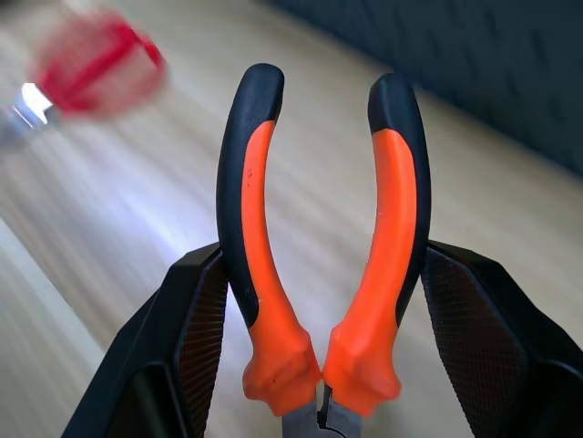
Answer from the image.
Pixel (25, 173) to the orange-and-black pliers at (259, 228), how far, in inches? -> 8.5 inches
Work out how far the orange-and-black pliers at (259, 228) is from the camera's viewpoint. Give it in inches. -> 3.3 inches
How far from pixel (32, 43) is pixel (486, 269), in inches? -> 13.7 inches
If you measured straight from pixel (326, 192) to pixel (156, 43) with a ruler, what would you get, in inches? -> 7.2 inches
what depth is pixel (19, 74) at
Give it in inches. -> 10.4 inches
From this vantage point, how far off is pixel (25, 173), in inches? -> 8.9 inches
Is pixel (326, 192) less than 20 inches from the camera? (yes/no) -> yes
